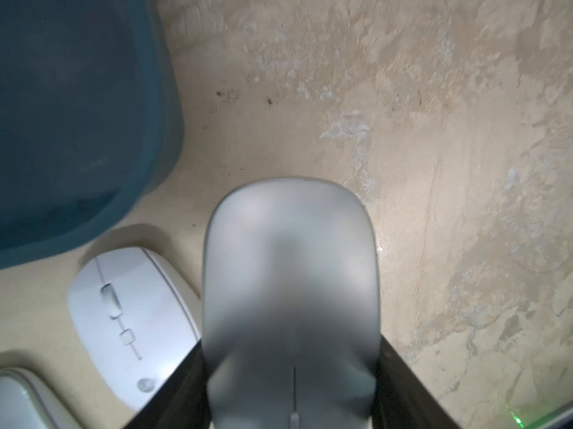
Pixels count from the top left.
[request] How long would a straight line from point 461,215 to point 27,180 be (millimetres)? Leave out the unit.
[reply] 260
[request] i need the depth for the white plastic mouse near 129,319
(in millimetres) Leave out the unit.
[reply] 131
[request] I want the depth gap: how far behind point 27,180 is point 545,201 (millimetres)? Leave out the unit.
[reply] 45
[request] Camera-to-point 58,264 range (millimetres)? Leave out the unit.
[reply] 140
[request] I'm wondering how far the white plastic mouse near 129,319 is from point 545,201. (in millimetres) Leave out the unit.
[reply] 286
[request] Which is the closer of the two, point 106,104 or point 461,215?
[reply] point 106,104
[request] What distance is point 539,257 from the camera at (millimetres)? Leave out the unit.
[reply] 182
